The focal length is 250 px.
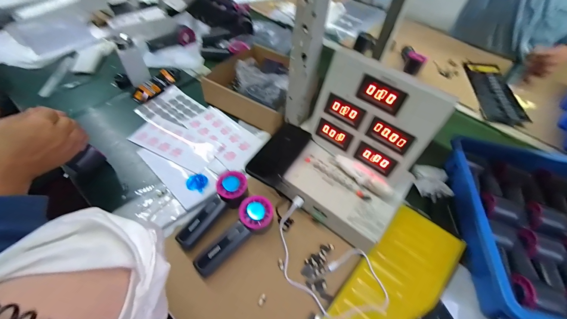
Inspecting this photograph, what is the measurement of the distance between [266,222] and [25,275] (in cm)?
30.2

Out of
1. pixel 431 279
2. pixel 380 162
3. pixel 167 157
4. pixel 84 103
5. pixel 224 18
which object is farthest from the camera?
pixel 224 18

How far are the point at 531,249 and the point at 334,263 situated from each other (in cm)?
33.9

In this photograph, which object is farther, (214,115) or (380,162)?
(214,115)

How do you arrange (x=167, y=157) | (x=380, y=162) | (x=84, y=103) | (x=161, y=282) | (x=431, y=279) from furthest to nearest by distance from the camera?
(x=84, y=103) → (x=167, y=157) → (x=380, y=162) → (x=431, y=279) → (x=161, y=282)

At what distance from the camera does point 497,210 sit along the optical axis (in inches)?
18.76

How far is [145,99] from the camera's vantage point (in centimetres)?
65.9

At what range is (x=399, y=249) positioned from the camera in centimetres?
43.1

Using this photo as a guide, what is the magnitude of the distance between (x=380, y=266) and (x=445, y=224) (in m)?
0.179

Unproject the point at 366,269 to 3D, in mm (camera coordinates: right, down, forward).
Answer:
(143, 188, 424)

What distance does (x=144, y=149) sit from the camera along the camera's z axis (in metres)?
0.571

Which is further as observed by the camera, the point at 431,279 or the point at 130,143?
the point at 130,143

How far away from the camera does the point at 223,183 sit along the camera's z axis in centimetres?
45.8

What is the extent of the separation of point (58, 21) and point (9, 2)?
20.2 cm

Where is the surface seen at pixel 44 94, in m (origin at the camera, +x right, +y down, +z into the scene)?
(-0.621, -0.169, 0.643)

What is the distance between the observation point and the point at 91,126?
58.1 cm

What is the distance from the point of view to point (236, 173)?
0.471 meters

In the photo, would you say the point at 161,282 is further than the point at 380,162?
No

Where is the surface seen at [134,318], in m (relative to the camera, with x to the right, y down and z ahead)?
(-0.104, 0.111, 0.173)

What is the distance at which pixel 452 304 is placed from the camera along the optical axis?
16.35 inches

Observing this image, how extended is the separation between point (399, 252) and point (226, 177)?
33.5cm

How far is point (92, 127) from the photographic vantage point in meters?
0.579

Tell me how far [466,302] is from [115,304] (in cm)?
50.2
